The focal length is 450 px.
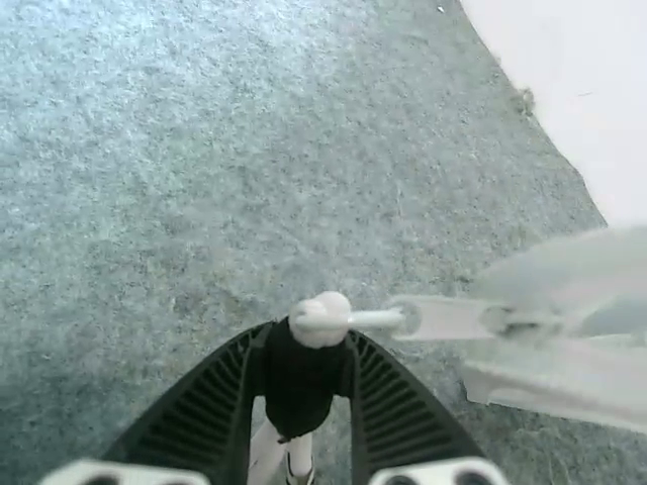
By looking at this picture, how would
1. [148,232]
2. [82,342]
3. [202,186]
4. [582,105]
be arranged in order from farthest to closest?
[582,105] > [202,186] > [148,232] > [82,342]

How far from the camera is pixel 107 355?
0.18 meters

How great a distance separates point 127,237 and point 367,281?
125 mm

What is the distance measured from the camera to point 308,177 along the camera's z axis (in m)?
0.28

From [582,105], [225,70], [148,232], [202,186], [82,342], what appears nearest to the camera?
[82,342]

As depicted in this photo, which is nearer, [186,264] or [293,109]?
[186,264]

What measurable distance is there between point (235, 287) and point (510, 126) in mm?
327

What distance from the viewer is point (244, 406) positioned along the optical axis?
9.8 centimetres

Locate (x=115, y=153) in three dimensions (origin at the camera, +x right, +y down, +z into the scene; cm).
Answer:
(-10.9, -4.5, 22.9)

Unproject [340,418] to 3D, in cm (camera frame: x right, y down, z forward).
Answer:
(0.3, 8.1, 21.1)

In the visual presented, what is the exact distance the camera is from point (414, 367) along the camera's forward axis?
242 mm

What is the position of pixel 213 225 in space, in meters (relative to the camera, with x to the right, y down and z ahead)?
(-0.061, -0.009, 0.232)

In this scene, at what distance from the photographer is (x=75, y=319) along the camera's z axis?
0.18 meters

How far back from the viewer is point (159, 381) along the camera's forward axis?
0.19m

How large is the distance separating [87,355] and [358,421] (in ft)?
0.44

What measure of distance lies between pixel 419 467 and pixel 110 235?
0.18 metres

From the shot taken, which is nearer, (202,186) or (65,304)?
(65,304)

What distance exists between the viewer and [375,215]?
290 millimetres

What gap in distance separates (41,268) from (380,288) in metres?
0.16

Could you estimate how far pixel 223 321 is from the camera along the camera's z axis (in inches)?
8.23

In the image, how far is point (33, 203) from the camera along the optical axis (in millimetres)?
199

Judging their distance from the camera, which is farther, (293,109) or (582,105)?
(582,105)

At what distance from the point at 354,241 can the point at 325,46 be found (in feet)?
0.60
